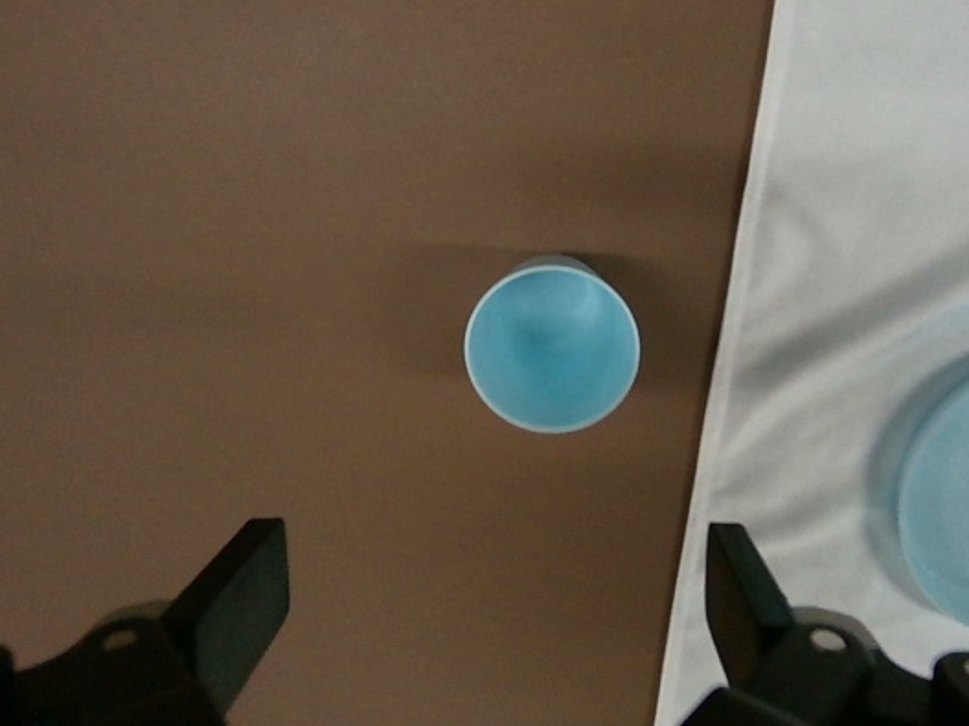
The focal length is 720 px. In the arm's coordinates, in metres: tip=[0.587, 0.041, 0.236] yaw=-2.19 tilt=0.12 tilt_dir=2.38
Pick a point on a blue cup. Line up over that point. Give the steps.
Blue cup: at (554, 348)
Going straight down, the gripper lands at: (529, 319)
Offset right in the image ≈ 0.014 m
Offset up in the image ≈ -0.016 m
Image right, in the arm's axes = (cos(yaw), sin(yaw)) = (cos(-2.19), sin(-2.19)) = (-0.580, -0.814)
Image up, in the arm's axes = (-sin(yaw), cos(yaw)) = (0.814, -0.580)
Move = offset right × image right + offset up × image up = 0.014 × (-0.580, -0.814) + (-0.016) × (0.814, -0.580) = (-0.021, -0.002) m
New position = tip + move = (0.587, 0.041) + (-0.021, -0.002) = (0.566, 0.039) m
Length of the move = √((-0.021)² + (-0.002)²) = 0.021 m
Lined up already (within 0.02 m)? 0.021 ≥ 0.02, so no
